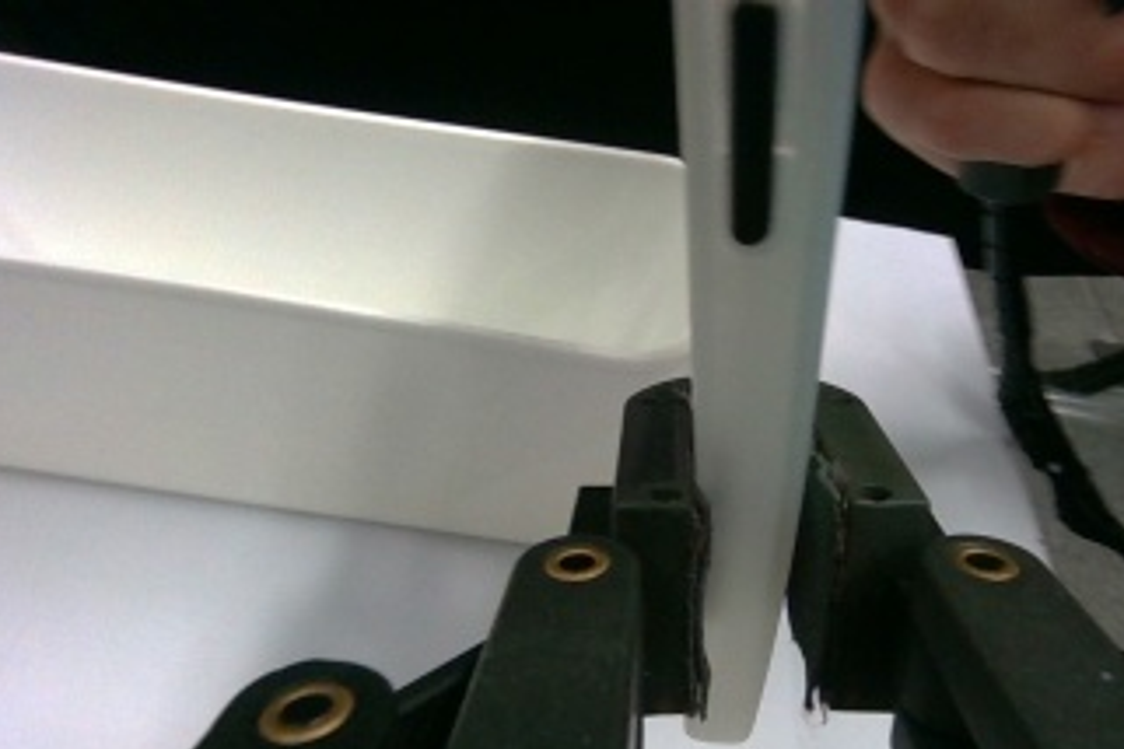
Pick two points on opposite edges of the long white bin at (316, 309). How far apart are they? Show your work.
True size ≈ 12.4 cm
Edges: (261, 501), (319, 110)
Size in the image = √((319 - 261)² + (501 - 110)²) = 395 px
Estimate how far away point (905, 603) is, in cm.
7.8
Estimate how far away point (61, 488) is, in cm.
24.0
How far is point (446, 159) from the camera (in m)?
0.245
